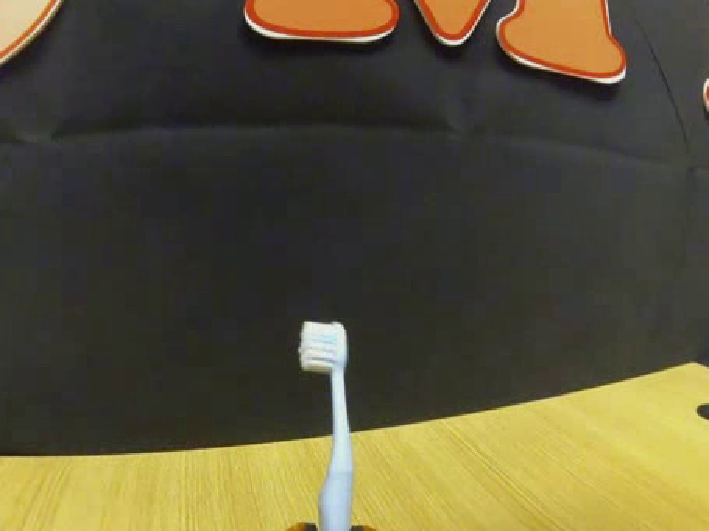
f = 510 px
In this photo, of pixel (84, 438) and the white toothbrush at pixel (337, 508), the more distant one is pixel (84, 438).
The image puts pixel (564, 10) at a depth of 15.9 inches.
The camera sees pixel (525, 231) at a depth of 18.0 inches.
The real-world distance between pixel (396, 327) and the white toothbrush at pixel (337, 508) is approximately 12.4 inches.
The z-distance from the camera to pixel (94, 355) is 14.8 inches.
